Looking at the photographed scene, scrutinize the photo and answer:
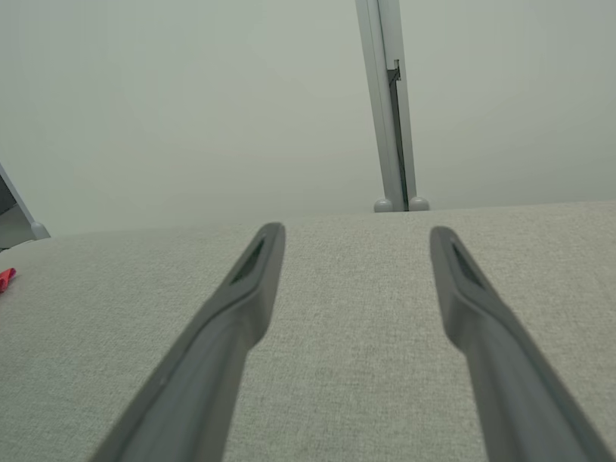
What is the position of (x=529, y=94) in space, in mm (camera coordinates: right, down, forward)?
(354, -220, 537)

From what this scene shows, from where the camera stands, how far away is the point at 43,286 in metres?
0.456

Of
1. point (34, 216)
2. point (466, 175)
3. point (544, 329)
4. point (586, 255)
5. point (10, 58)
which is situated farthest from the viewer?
point (34, 216)

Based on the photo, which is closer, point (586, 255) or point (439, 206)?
point (586, 255)

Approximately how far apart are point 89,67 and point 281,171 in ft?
1.426

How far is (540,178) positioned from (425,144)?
0.213m

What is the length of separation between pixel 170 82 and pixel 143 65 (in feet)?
0.199

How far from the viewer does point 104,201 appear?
970 mm

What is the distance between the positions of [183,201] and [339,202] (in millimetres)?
372

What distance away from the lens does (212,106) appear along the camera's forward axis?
2.415ft

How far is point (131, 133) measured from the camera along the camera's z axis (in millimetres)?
833

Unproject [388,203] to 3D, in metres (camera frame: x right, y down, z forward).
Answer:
(0.162, -0.055, 0.722)

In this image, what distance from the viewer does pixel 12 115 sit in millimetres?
913

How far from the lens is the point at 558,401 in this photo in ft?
0.178

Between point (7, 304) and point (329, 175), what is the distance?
0.507m

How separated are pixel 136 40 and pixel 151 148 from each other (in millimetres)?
216

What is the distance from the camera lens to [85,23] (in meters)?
0.732

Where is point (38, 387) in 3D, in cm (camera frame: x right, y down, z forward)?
(-20.1, 11.7, 30.3)

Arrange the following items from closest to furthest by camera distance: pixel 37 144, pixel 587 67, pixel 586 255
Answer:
pixel 586 255, pixel 587 67, pixel 37 144

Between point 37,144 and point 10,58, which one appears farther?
point 37,144

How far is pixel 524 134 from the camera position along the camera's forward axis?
22.46 inches

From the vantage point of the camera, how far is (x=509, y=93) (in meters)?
0.546
